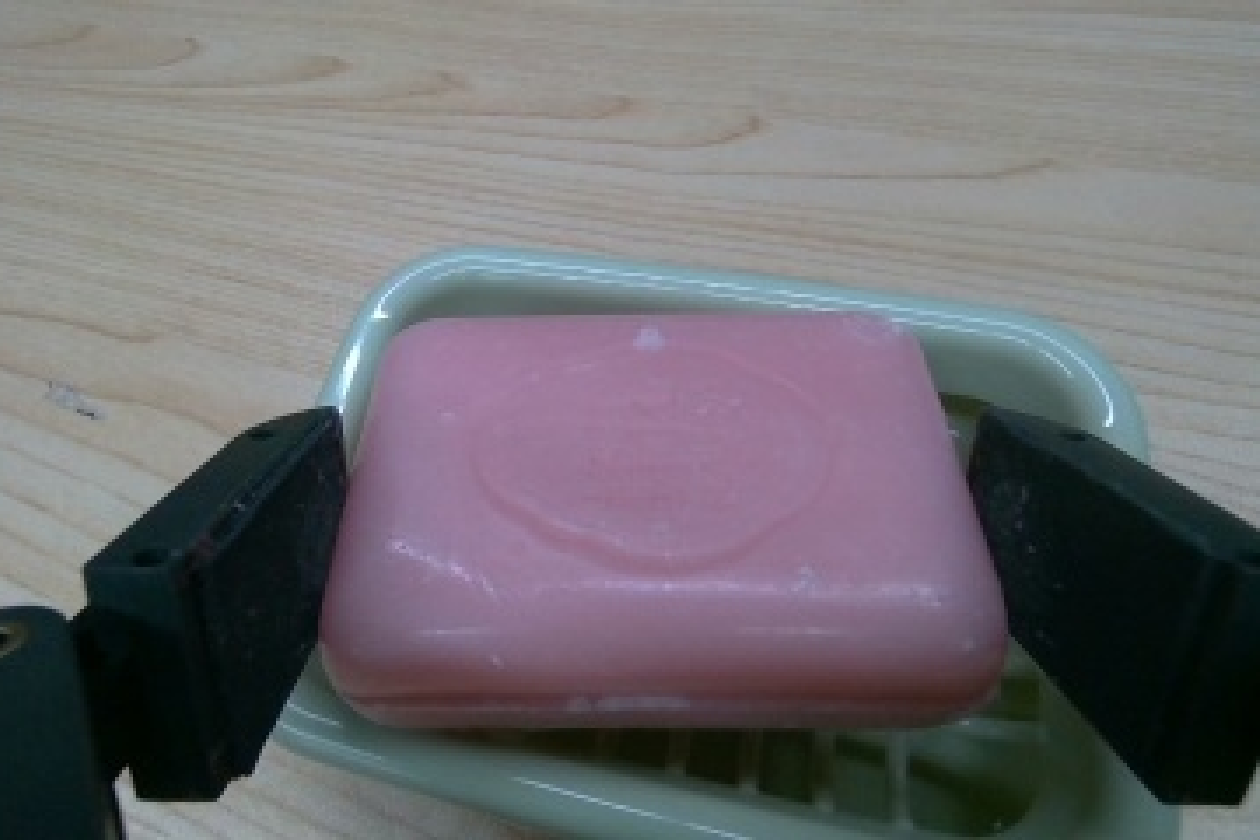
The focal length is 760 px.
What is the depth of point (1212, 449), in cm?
13.5
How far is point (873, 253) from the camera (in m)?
0.163
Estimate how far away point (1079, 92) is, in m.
0.178
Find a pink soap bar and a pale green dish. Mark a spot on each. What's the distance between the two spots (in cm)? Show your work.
Pink soap bar: pixel (659, 540), depth ≈ 7.6 cm
Pale green dish: pixel (1009, 775), depth ≈ 10.4 cm
Offset across the image ≈ 6.3 cm
Depth offset = 10.4 − 7.6 = 2.8 cm
Distance = √(offset across the image² + depth offset²) = √(6.3² + 2.8²) = 6.9 cm
